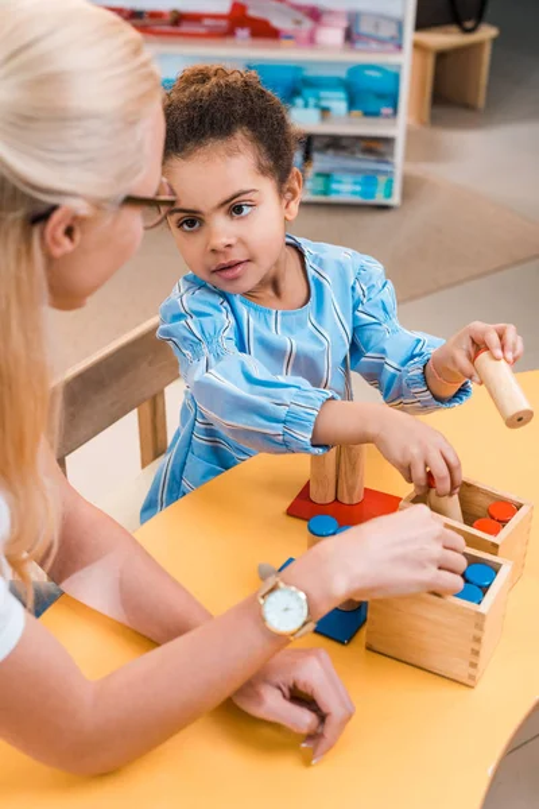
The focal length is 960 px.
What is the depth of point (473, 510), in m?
1.138
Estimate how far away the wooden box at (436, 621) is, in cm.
102.1
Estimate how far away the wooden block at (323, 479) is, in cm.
127.1
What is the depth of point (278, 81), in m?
3.891
